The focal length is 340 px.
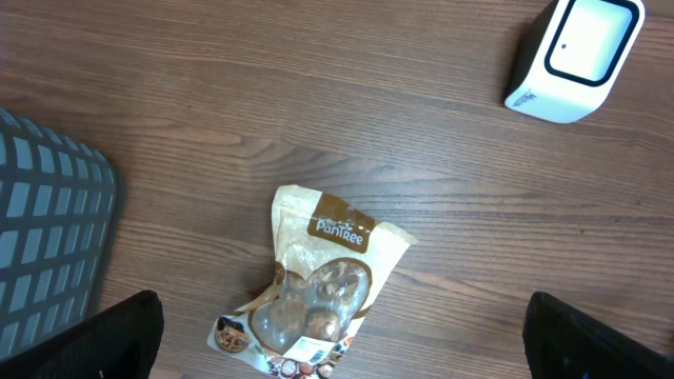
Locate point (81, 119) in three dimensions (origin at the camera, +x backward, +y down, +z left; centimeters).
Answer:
(-40.7, -8.6, 31.0)

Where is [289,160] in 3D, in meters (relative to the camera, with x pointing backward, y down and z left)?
(-0.411, -0.037, 0.060)

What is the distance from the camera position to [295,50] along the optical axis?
42.0cm

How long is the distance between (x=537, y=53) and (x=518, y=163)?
12.8cm

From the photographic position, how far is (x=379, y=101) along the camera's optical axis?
1.375 feet

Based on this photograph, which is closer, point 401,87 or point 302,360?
point 302,360

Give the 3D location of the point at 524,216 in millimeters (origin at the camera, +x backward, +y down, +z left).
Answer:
(-415, 31, -226)

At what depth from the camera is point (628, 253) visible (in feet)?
1.36

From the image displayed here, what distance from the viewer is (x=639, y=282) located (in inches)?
16.28

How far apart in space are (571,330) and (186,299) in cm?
40.7

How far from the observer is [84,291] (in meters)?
0.36

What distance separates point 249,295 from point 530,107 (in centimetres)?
40.0

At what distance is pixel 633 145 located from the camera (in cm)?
42.5

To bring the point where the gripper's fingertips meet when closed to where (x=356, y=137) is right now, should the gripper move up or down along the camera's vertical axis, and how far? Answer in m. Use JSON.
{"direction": "up", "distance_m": 0.099}

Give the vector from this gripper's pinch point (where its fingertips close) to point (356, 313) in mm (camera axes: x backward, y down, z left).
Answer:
(-275, 99, -20)

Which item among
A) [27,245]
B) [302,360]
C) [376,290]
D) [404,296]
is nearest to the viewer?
[27,245]

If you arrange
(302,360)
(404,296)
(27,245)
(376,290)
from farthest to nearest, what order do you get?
(404,296) > (376,290) > (302,360) > (27,245)

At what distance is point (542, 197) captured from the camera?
41.7cm

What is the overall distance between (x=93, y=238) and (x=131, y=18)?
10.64 inches

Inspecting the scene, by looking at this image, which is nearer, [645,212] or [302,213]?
[302,213]

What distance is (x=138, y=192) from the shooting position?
15.88 inches

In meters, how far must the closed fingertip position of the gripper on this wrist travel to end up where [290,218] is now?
0.27

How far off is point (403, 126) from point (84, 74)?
0.39m

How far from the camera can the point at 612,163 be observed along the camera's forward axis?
422 mm

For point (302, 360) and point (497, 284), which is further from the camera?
point (497, 284)

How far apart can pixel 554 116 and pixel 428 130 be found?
0.494 ft

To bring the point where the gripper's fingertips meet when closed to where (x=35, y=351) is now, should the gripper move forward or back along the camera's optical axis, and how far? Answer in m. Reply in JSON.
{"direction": "back", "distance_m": 0.033}
